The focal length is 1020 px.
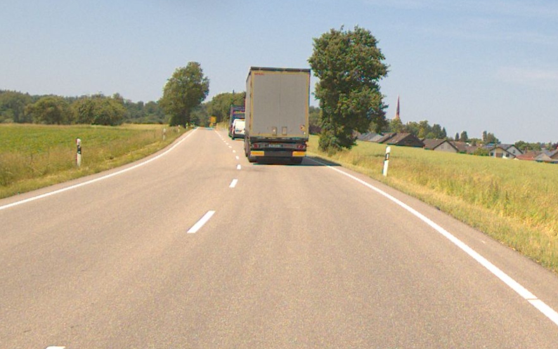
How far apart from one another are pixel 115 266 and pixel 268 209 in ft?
26.8

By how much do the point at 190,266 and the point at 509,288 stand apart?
374 centimetres

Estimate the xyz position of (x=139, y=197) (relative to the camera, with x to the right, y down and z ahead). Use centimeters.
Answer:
(-310, 48, 2331)

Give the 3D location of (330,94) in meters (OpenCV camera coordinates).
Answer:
(3.93, -5.74, 77.44)

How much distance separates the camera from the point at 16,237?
14734mm

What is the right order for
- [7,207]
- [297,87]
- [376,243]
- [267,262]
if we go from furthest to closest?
[297,87] > [7,207] > [376,243] > [267,262]

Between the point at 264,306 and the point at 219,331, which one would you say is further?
the point at 264,306

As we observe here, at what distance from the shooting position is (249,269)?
11365 millimetres

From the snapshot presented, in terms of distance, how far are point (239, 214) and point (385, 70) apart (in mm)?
61251

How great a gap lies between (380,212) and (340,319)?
10.9 m

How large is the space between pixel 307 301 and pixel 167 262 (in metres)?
3.11

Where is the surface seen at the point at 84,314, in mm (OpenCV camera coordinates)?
(-1611, 1109, 8792)

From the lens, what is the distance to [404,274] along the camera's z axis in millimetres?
11247

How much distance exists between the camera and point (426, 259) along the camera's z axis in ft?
40.8

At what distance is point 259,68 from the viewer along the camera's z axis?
1687 inches

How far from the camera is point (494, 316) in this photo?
8.66m

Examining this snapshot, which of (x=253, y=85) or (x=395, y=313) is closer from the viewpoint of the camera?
(x=395, y=313)

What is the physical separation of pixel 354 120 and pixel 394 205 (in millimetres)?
56345

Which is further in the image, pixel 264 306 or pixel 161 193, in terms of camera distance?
pixel 161 193

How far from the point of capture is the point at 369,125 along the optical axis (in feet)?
259

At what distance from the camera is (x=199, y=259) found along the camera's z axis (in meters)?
12.3

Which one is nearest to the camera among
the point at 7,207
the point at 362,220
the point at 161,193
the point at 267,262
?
the point at 267,262

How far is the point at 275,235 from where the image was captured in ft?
49.7
